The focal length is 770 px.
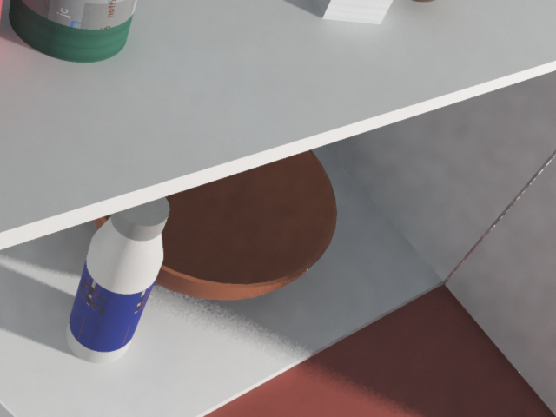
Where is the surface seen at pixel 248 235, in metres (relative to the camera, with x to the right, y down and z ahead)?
(-0.024, 0.022, 0.612)

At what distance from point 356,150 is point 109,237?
32.3 cm

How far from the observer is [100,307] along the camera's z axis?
0.457 metres

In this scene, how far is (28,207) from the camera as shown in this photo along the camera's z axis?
0.743ft

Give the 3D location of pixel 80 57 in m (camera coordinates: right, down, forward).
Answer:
(-0.070, -0.053, 0.274)

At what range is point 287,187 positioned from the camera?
2.052 feet

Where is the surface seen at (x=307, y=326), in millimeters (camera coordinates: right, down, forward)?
(22, 88, 581)

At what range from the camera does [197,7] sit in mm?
323

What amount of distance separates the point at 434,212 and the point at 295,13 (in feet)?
1.114

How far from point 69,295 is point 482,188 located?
321mm

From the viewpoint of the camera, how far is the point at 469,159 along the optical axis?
60.7 cm

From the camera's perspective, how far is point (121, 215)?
0.411m

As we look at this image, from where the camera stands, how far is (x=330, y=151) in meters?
0.722

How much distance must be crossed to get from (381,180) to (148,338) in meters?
0.264

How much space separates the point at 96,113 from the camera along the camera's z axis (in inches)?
10.30

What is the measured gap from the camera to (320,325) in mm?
585

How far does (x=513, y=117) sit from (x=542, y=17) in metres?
0.145
